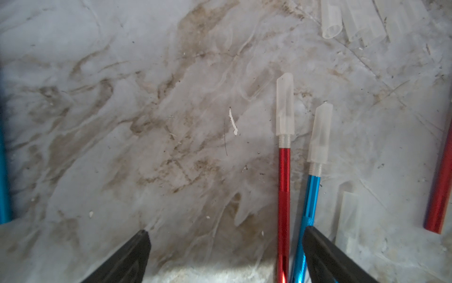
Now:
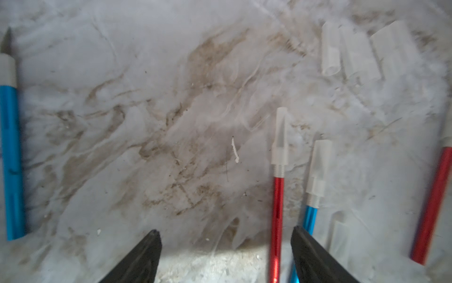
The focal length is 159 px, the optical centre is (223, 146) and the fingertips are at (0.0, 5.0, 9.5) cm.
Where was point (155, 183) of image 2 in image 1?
[149, 160]
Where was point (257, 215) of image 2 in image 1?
[260, 189]
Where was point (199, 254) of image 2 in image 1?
[200, 233]
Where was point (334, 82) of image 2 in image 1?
[336, 45]
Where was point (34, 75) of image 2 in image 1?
[13, 50]
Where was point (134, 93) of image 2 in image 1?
[122, 66]
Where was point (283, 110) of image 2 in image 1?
[289, 77]
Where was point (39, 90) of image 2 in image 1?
[18, 66]
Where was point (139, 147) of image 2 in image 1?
[130, 122]
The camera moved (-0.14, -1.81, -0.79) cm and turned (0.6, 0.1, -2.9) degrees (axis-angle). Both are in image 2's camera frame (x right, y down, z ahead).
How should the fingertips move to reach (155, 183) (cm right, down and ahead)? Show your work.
In image 1: (149, 160)
Lens distortion: small
With the camera's turn undone = (149, 160) rotated by (-0.6, -0.1, 2.9) degrees = (148, 158)
Parallax in y = 158 − 183 = -25 px
Pixels from centre = 158 − 146 = 12 px
Depth = (focal length × move down − pixels from centre × move ahead) / parallax = (159 × (-1.81) − 12 × (-0.79)) / (-25) = (-287.79 − (-9.48)) / (-25) = -278.31 / (-25) = 11.1 cm
Right of the camera ≈ -4.8 cm
Down from the camera ≈ 2.4 cm
From the fingertips = (right, down, depth) − fingertips = (-4.8, 2.4, 11.1) − (0.0, 5.0, 9.5) = (-4.8, -2.6, 1.6) cm
Is that point where the fingertips would close? no
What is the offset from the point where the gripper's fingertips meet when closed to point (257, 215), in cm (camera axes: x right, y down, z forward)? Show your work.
In image 1: (260, 189)
Lens distortion: small
With the camera's turn undone = (260, 189) rotated by (-0.6, -0.1, 2.9) degrees = (258, 193)
Parallax in y = 193 − 215 = -22 px
Pixels from centre = 193 − 146 = 47 px
Depth = (focal length × move down − pixels from centre × move ahead) / parallax = (159 × (-1.81) − 47 × (-0.79)) / (-22) = (-287.79 − (-37.13)) / (-22) = -250.66 / (-22) = 11.4 cm
Right of the camera ≈ 2.4 cm
Down from the camera ≈ 4.6 cm
From the fingertips = (right, down, depth) − fingertips = (2.4, 4.6, 11.4) − (0.0, 5.0, 9.5) = (2.4, -0.4, 1.9) cm
Is that point where the fingertips would close? no
